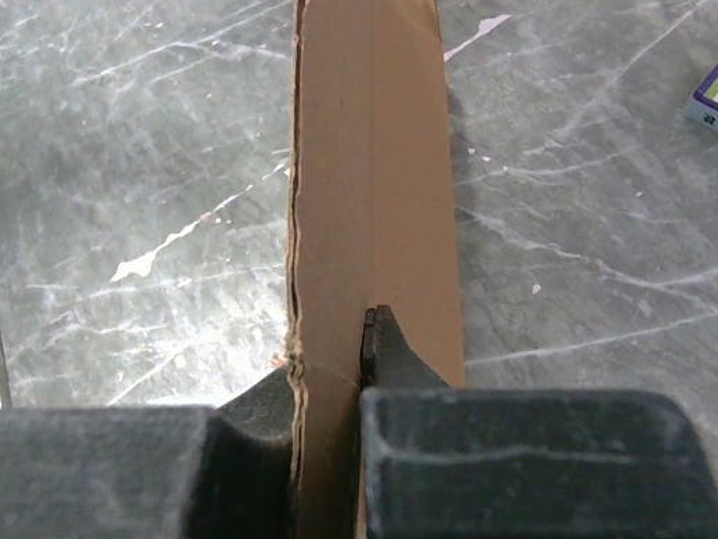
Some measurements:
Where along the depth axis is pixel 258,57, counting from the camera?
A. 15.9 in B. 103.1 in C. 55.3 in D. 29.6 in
A
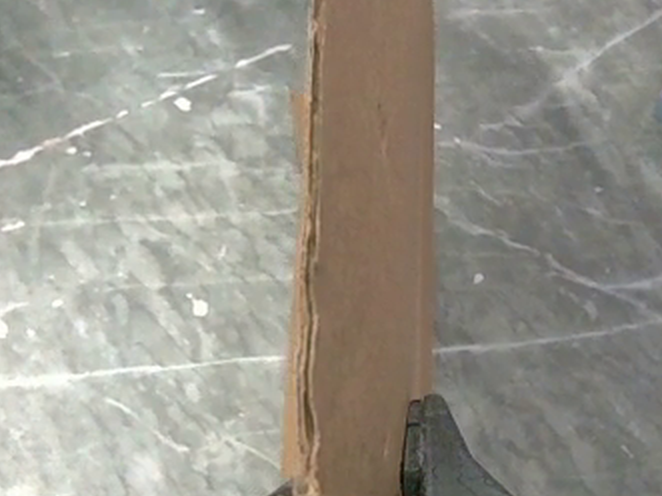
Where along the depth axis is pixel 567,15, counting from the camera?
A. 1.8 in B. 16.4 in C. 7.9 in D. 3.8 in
B
